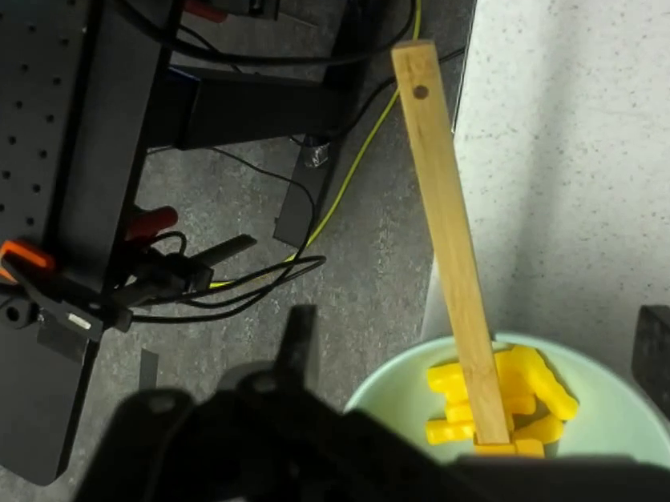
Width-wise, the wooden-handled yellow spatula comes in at 1.6 cm.
